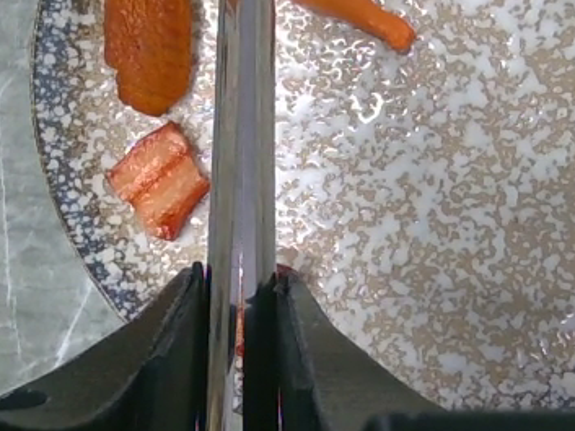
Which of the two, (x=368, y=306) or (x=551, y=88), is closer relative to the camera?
(x=551, y=88)

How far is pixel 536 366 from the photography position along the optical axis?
0.233 metres

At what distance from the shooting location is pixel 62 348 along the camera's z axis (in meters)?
0.279

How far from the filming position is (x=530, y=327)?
235 mm

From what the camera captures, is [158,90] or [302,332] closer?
[302,332]

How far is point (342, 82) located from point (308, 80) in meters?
0.013

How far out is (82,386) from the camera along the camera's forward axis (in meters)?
0.080

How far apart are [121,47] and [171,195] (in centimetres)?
5.7

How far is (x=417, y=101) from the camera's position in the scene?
0.232 m

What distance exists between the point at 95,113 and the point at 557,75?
172 millimetres

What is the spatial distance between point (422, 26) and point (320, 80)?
4.1 centimetres

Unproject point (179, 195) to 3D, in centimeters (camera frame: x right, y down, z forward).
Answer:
(-4.1, -0.7, 24.1)

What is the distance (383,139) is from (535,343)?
0.305 feet

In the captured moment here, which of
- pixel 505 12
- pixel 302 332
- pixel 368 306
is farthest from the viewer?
pixel 368 306

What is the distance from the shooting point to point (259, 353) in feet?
0.403

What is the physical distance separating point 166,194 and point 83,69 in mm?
60

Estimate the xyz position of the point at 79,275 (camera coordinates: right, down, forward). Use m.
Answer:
(-0.090, 0.026, 0.273)

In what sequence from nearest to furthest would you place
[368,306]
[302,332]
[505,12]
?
1. [302,332]
2. [505,12]
3. [368,306]

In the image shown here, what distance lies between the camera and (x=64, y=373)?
0.085 metres

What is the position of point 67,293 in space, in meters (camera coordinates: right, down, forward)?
(-0.096, 0.034, 0.275)

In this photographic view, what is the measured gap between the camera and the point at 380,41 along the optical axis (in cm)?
23.1

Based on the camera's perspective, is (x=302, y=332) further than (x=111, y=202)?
No

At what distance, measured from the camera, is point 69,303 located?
27.6cm
